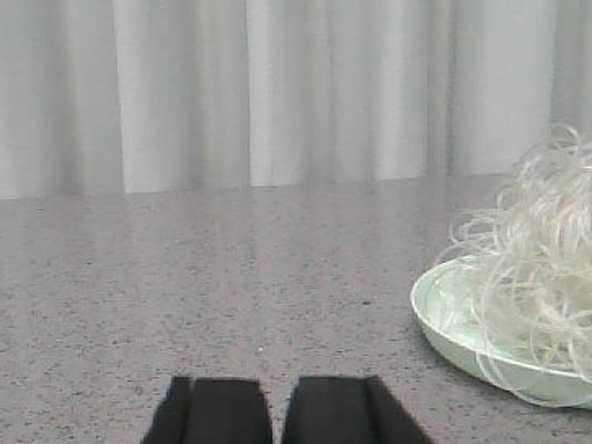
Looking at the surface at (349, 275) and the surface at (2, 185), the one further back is the surface at (2, 185).
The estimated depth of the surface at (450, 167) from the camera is 0.85 metres.
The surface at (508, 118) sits 0.82 metres from the camera.
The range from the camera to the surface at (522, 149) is 0.82 metres.
